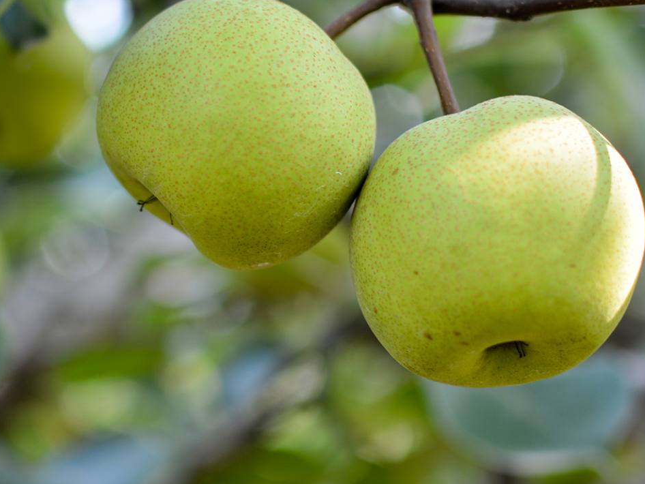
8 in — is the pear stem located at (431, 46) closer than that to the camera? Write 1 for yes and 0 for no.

0

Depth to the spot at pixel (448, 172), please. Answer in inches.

11.1 in

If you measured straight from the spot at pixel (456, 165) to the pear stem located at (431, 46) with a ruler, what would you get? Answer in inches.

1.5 in

